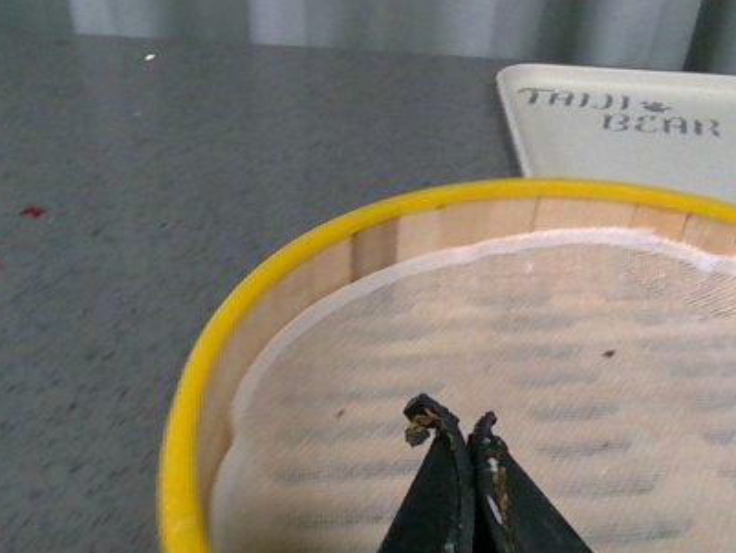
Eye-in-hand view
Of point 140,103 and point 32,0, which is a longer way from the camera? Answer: Probably point 32,0.
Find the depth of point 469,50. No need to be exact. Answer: About 24 inches.
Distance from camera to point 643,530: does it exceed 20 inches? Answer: No
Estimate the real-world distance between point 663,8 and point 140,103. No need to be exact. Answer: I'd say 16 inches.
